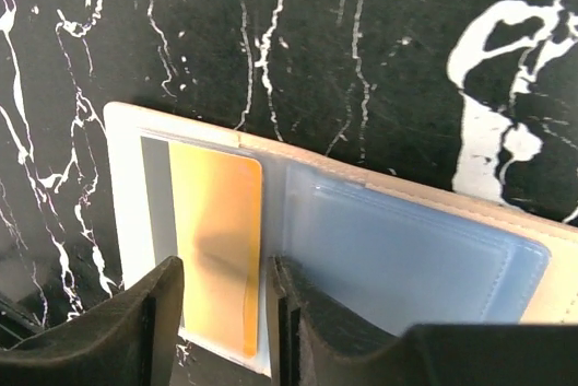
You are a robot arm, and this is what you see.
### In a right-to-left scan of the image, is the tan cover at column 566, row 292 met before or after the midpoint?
Before.

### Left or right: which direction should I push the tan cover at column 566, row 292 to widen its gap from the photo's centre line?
Right.

